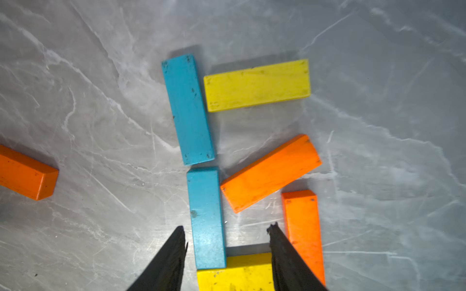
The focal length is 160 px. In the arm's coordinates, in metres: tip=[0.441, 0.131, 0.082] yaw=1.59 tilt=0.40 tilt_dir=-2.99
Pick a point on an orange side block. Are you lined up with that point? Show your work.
Orange side block: at (300, 202)
Spot straight below the gripper: (232, 196)
Error right in the image ≈ 0.062 m
Error up in the image ≈ -0.003 m
Image right, in the arm's axes = (cos(yaw), sin(yaw)) = (cos(1.59), sin(1.59)) = (-0.019, 1.000)
Image up, in the arm's axes = (-sin(yaw), cos(yaw)) = (-1.000, -0.019)
Move = error right · image right + error up · image up = 0.062 · (-0.019, 1.000) + (-0.003) · (-1.000, -0.019) = (0.002, 0.062) m
Target = tip + move = (0.441, 0.131) + (0.002, 0.062) = (0.443, 0.193) m
Length of the move = √(0.002² + 0.062²) = 0.062 m
Lined up (within 0.02 m)? 0.062 ≥ 0.02, so no
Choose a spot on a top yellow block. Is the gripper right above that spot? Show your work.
Top yellow block: at (279, 82)
Spot straight below the gripper: (232, 196)
Error right in the image ≈ 0.039 m
Error up in the image ≈ 0.096 m
Image right, in the arm's axes = (cos(yaw), sin(yaw)) = (cos(1.59), sin(1.59)) = (-0.019, 1.000)
Image up, in the arm's axes = (-sin(yaw), cos(yaw)) = (-1.000, -0.019)
Move = error right · image right + error up · image up = 0.039 · (-0.019, 1.000) + 0.096 · (-1.000, -0.019) = (-0.097, 0.037) m
Target = tip + move = (0.441, 0.131) + (-0.097, 0.037) = (0.344, 0.168) m
Length of the move = √((-0.097)² + 0.037²) = 0.104 m
Lined up (within 0.02 m)? 0.104 ≥ 0.02, so no
